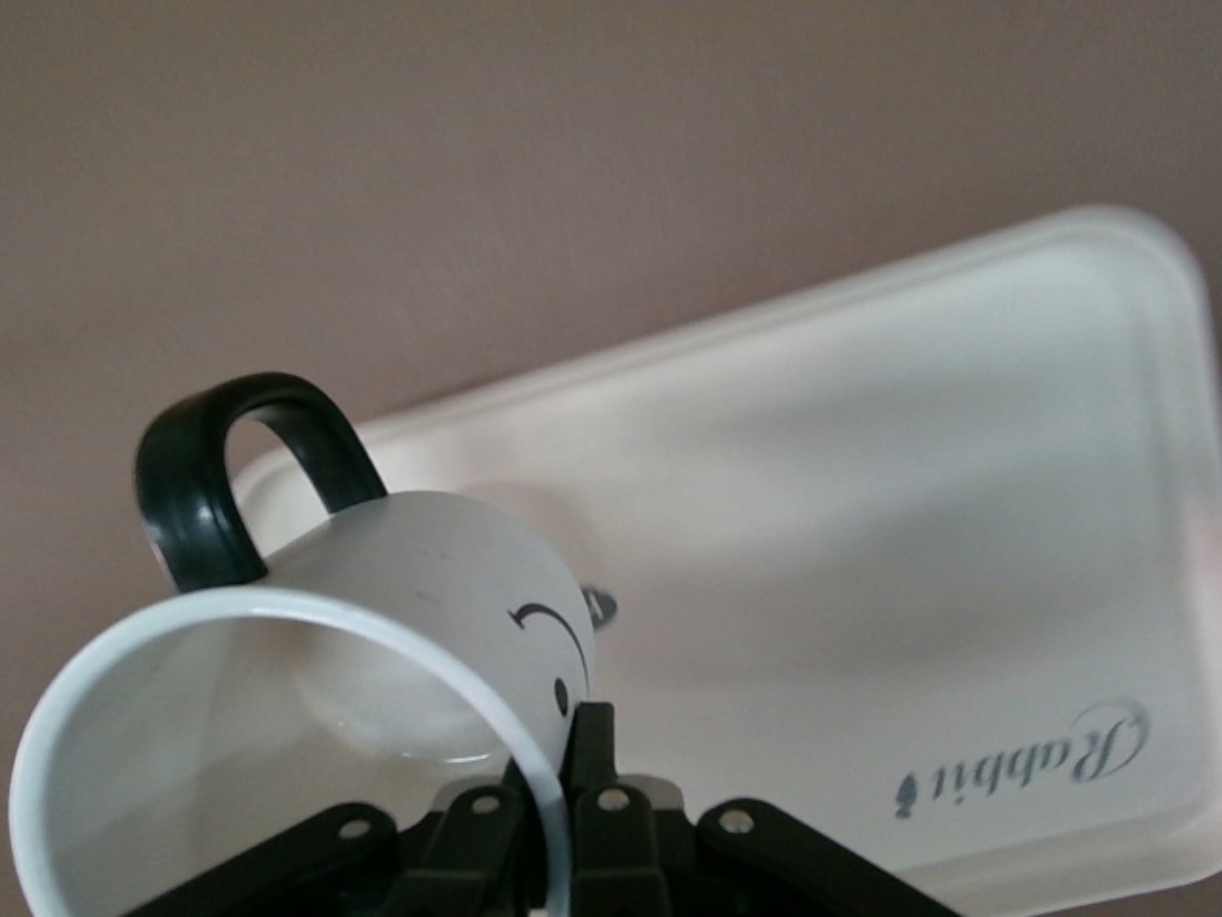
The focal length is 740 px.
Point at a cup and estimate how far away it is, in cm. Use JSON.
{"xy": [405, 650], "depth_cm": 11.7}
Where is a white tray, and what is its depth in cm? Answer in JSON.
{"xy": [892, 511], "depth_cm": 23.5}
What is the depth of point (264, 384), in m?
0.147
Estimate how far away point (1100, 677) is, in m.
0.242
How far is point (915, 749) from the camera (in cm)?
25.1
